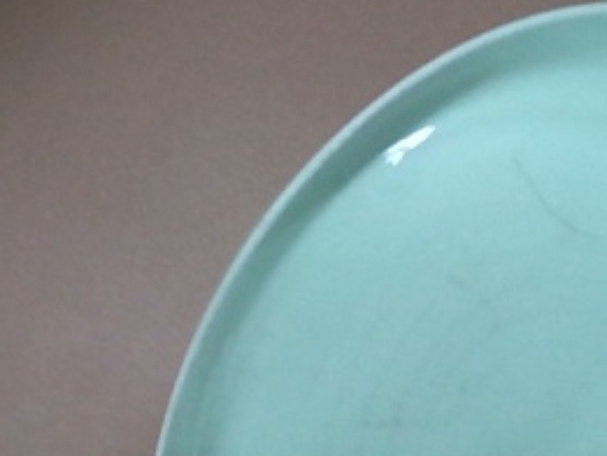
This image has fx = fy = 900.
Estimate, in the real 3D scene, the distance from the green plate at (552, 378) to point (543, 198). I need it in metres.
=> 0.039 m
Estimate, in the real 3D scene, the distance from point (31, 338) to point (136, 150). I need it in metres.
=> 0.082 m
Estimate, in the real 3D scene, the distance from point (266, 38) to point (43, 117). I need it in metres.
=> 0.092 m
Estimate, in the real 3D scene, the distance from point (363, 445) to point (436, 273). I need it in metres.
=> 0.037 m
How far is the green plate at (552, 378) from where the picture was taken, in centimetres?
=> 19.6 cm
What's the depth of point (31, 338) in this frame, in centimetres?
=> 33.3 cm
